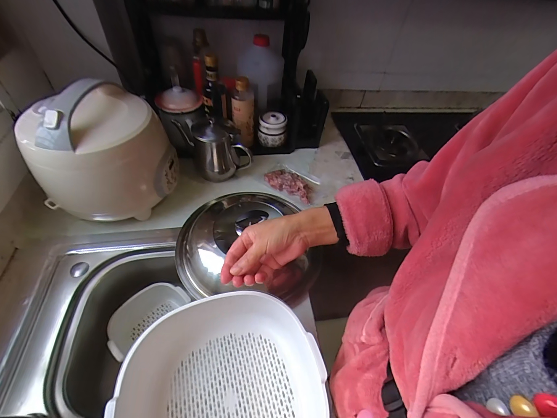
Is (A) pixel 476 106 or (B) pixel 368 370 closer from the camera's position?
(B) pixel 368 370

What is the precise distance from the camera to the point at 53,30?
1.971ft

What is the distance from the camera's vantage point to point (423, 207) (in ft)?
1.11

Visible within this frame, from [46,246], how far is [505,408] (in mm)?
732

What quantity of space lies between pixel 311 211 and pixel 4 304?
1.886 feet

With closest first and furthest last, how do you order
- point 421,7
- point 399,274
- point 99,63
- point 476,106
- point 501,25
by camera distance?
point 399,274
point 99,63
point 421,7
point 501,25
point 476,106

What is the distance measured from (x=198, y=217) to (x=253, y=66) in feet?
1.40

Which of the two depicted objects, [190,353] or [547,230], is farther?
[190,353]

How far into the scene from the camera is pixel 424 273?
24.9 cm

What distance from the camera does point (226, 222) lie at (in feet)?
2.09

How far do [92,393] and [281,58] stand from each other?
905mm

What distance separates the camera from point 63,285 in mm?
508

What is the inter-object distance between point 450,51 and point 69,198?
1242 millimetres

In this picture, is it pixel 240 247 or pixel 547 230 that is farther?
pixel 240 247

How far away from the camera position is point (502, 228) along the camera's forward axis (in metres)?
0.15

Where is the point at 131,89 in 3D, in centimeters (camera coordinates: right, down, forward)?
(-38.4, -31.4, 70.3)

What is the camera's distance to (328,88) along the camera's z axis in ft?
3.09

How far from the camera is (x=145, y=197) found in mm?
597

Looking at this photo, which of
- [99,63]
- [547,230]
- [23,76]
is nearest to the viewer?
[547,230]

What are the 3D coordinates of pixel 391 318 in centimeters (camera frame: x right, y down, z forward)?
(12.1, 11.7, 28.7)

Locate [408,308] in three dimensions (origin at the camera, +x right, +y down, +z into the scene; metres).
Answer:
(0.124, 0.095, 0.255)

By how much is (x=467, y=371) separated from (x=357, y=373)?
187 mm

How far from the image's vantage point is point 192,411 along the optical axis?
39.3 centimetres
